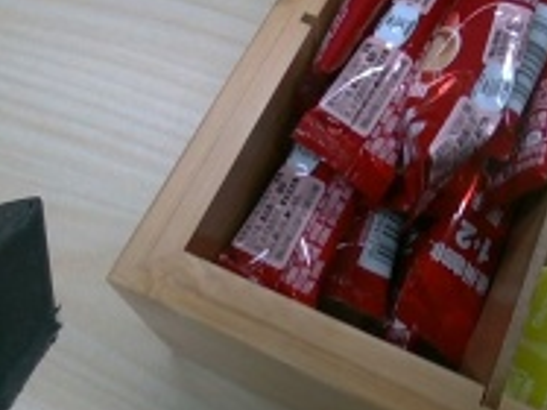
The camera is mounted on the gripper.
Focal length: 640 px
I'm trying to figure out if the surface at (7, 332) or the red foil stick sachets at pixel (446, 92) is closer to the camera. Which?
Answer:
The surface at (7, 332).
